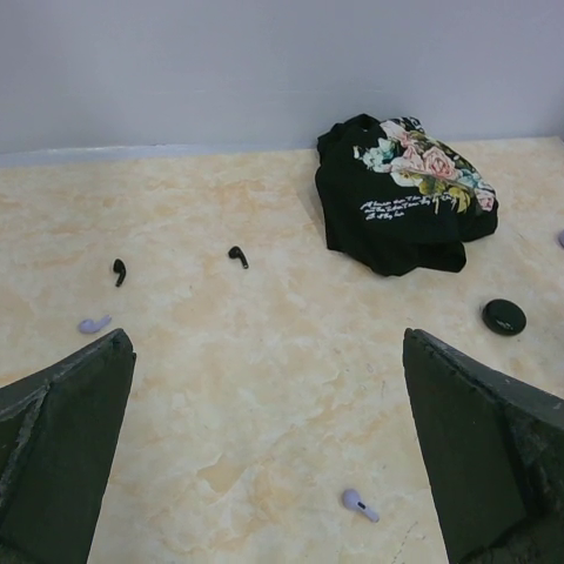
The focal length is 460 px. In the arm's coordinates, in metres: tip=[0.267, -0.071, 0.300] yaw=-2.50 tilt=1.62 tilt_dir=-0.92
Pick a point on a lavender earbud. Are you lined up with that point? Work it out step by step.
Lavender earbud: at (351, 499)
Going straight down, the gripper lands at: (230, 552)
Offset right in the image ≈ 0.101 m
Offset up in the image ≈ 0.043 m
Image right, in the arm's axes = (cos(yaw), sin(yaw)) = (cos(-2.50), sin(-2.50)) = (-0.801, -0.598)
Image up, in the arm's axes = (-sin(yaw), cos(yaw)) = (0.598, -0.801)
Move = offset right · image right + offset up · image up = 0.101 · (-0.801, -0.598) + 0.043 · (0.598, -0.801) = (-0.055, -0.095) m
Target = tip + move = (0.267, -0.071) + (-0.055, -0.095) = (0.212, -0.166) m
Distance to move = √((-0.055)² + (-0.095)²) = 0.110 m
Lined up (within 0.02 m)? 0.110 ≥ 0.02, so no
